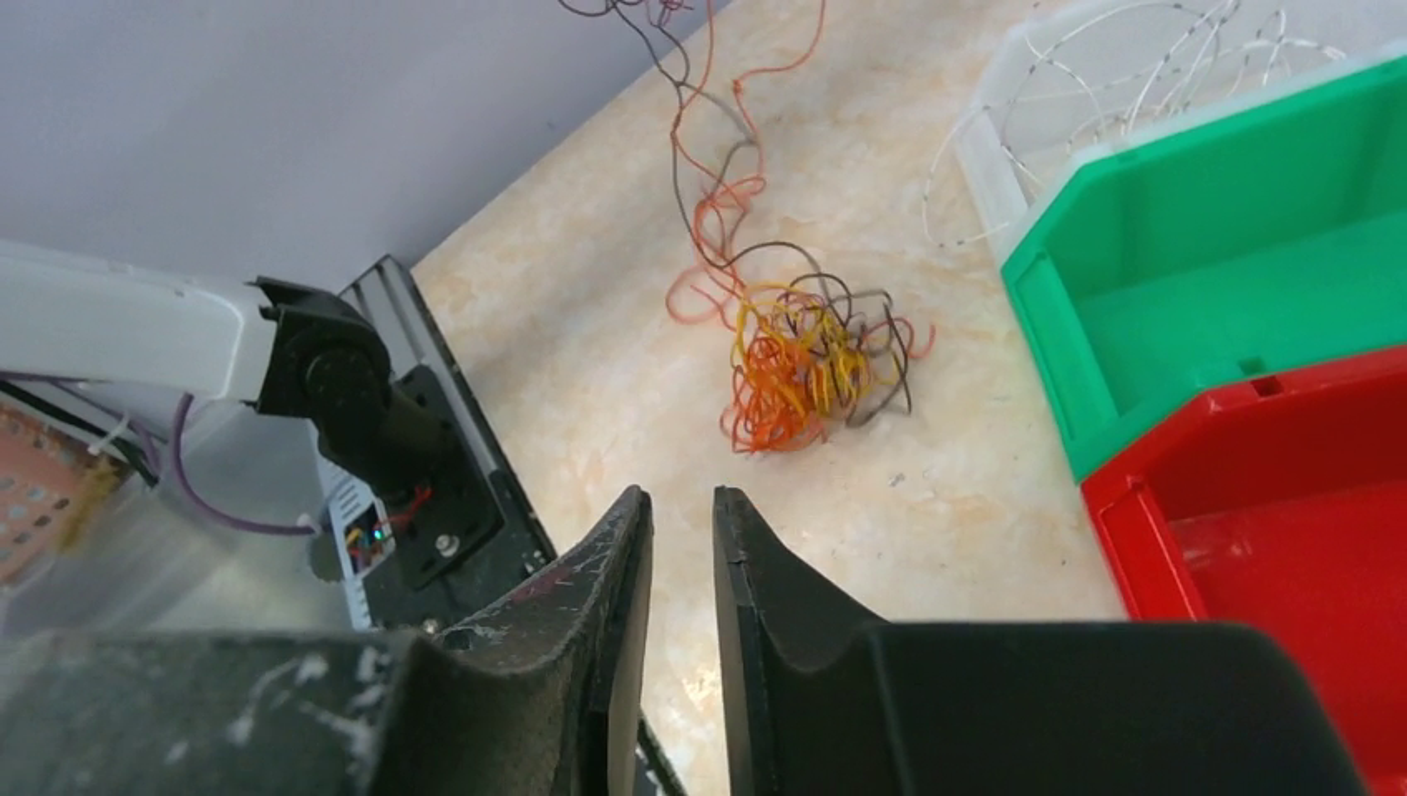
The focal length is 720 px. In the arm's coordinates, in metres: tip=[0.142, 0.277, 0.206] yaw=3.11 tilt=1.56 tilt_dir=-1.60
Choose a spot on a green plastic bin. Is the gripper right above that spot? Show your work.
Green plastic bin: at (1203, 272)
Where the gripper would land: (894, 735)
Offset right in the image ≈ 0.181 m
Offset up in the image ≈ 0.180 m
Image right, in the arm's axes = (cos(yaw), sin(yaw)) = (cos(3.11), sin(3.11)) = (-1.000, 0.032)
Image up, in the arm's axes = (-sin(yaw), cos(yaw)) = (-0.032, -1.000)
Move = offset right × image right + offset up × image up = 0.181 × (-1.000, 0.032) + 0.180 × (-0.032, -1.000) = (-0.187, -0.174) m
New position = tip + move = (0.142, 0.277) + (-0.187, -0.174) = (-0.045, 0.103) m
Length of the move = √((-0.187)² + (-0.174)²) = 0.255 m
Lined up (within 0.02 m)? 0.255 ≥ 0.02, so no
